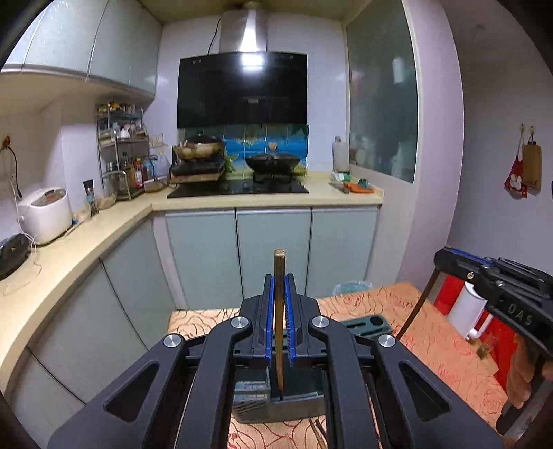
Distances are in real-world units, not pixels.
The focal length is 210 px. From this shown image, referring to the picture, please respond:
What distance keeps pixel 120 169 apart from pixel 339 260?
4.428 feet

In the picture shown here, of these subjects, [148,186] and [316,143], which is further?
[316,143]

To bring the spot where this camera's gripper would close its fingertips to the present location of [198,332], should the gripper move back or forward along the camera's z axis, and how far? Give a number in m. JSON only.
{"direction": "forward", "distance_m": 0.266}

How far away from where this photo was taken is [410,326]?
0.38 meters

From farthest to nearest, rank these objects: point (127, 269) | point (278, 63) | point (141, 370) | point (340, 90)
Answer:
point (340, 90)
point (278, 63)
point (127, 269)
point (141, 370)

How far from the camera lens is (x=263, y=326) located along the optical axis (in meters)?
0.08

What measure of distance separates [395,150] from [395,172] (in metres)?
0.11

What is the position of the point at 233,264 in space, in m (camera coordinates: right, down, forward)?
(-0.226, 0.185, 1.100)

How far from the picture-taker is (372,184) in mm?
1124

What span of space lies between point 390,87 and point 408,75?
170 mm

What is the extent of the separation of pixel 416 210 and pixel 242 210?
79.3 cm

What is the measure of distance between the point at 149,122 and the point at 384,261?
178.1 centimetres

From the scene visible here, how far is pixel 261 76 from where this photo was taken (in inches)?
42.93

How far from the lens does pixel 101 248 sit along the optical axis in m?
0.53

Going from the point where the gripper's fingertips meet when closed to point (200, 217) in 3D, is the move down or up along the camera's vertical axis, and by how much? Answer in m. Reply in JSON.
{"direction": "up", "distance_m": 0.089}

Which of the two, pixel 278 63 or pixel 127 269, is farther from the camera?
pixel 278 63

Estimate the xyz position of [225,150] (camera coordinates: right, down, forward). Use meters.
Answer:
(-0.349, -0.547, 1.378)

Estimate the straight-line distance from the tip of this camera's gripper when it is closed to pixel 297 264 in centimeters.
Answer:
102.2

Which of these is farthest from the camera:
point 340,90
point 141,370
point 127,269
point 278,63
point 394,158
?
point 340,90

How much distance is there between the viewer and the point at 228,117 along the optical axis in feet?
3.90

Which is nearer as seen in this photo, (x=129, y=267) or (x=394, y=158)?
(x=129, y=267)

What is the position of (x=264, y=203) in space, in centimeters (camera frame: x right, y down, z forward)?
(-5.3, -11.7, 98.8)

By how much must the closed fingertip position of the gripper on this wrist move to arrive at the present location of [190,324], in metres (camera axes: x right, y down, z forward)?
(-0.189, 0.179, 0.285)

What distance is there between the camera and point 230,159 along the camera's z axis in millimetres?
1408

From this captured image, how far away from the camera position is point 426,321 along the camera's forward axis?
0.39m

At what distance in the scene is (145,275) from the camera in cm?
85.9

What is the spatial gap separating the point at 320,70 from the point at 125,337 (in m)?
1.91
